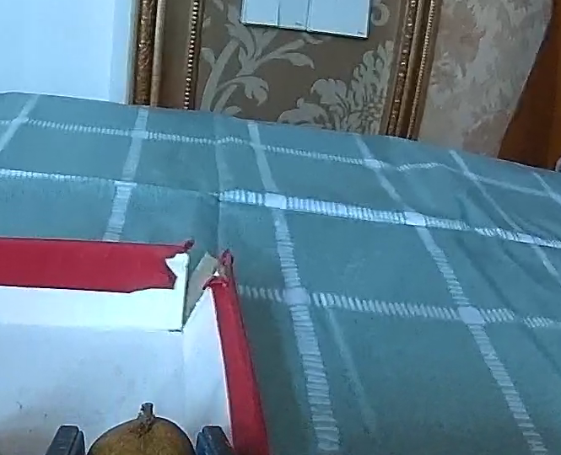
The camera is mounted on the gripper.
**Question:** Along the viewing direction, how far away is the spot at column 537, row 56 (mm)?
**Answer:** 945 mm

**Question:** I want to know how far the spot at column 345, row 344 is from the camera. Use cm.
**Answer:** 25.8 cm

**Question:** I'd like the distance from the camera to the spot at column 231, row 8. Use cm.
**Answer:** 71.6 cm

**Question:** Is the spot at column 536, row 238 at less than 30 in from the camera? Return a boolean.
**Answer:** true

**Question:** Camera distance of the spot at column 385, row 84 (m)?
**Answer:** 0.847 m

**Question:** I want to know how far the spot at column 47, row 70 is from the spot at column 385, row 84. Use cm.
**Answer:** 44.6 cm

